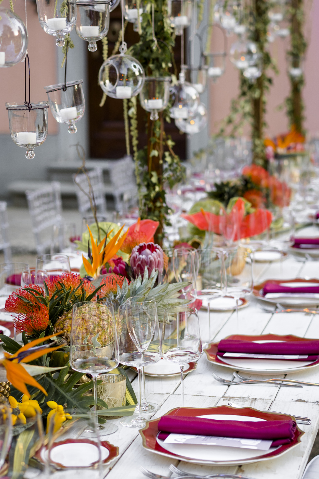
Q: From this photo, how wide is the clear wine glass seen at (93, 345)? Tell me briefly.
A: 0.09 m
Q: From this photo, how wide is the gold mercury glass votive seen at (112, 390)? Tell me briefly.
A: 0.06 m
Q: Along the viewing direction, how far away is the clear wine glass seen at (93, 345)? Tell me briefly.
A: 1.55 m.
